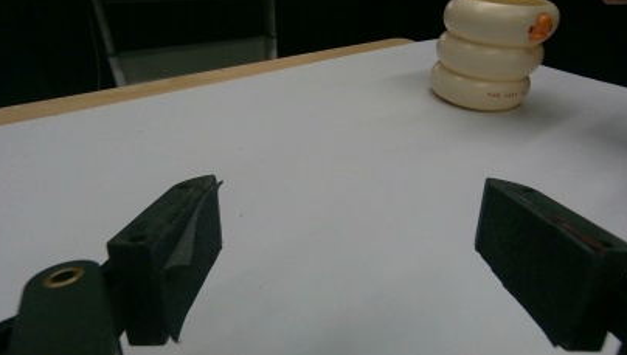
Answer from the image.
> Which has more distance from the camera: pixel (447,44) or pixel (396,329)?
Pixel (447,44).
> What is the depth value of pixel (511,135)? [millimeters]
313 millimetres.
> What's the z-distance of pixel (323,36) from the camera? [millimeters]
1681 millimetres.
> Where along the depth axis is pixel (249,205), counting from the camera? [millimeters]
221 millimetres.
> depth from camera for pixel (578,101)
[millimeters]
387 millimetres.
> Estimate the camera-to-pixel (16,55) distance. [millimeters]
1209 millimetres.
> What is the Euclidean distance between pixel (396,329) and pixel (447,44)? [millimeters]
294 millimetres.
